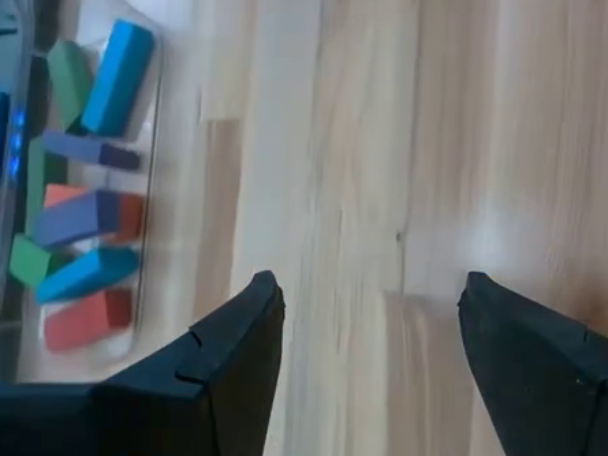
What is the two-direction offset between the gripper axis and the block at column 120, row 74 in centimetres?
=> 14.7 to the left, 4.7 up
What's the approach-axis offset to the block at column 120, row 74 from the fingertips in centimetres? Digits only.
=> 20.5
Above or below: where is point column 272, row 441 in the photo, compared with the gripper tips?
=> below
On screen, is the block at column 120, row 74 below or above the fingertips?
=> above
